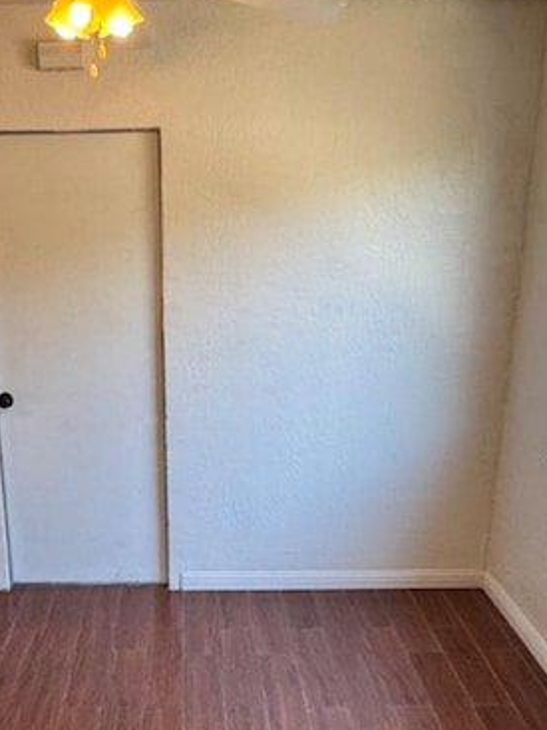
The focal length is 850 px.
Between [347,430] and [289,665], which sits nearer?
[289,665]

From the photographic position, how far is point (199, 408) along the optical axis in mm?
3733

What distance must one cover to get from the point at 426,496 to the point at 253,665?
1177 millimetres

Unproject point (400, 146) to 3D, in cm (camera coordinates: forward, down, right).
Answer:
(365, -84, 49)

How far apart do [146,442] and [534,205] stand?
1.87 metres

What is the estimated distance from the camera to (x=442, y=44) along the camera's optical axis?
3602 millimetres

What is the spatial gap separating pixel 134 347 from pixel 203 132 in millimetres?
907

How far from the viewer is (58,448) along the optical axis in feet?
12.3

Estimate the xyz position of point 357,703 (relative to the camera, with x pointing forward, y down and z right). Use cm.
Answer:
(299, 124, 31)

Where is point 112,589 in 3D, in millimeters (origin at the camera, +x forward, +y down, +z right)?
(3838, 1066, -763)

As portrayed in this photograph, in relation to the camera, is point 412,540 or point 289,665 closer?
point 289,665

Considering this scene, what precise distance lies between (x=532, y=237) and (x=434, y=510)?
1.22 meters

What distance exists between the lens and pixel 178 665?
10.5ft

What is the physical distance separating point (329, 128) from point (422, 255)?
25.2 inches

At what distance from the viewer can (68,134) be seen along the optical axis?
3526 mm

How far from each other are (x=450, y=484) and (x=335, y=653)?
39.3 inches

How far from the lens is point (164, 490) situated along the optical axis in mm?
3816

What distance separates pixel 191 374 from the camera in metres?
3.70

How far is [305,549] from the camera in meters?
3.90

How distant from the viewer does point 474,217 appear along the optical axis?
147 inches
